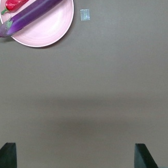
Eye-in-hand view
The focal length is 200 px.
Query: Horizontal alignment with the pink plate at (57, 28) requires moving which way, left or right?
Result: Left.
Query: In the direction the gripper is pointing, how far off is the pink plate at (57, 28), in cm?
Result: About 39.5 cm.
